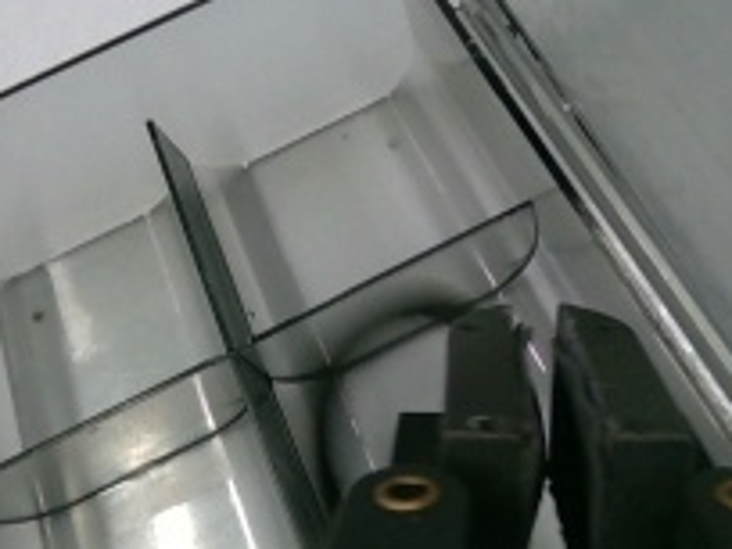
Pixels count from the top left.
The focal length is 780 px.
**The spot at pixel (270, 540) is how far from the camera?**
Approximately 15.0 centimeters.

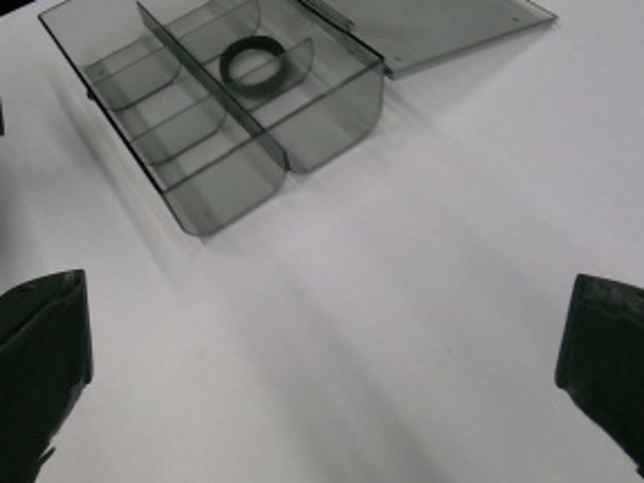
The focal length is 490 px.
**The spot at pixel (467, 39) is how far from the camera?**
Approximately 30.3 centimeters.

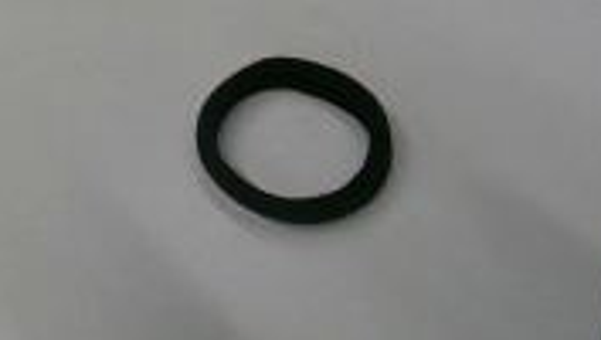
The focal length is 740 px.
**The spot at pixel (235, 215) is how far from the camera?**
Approximately 17.7 centimeters.

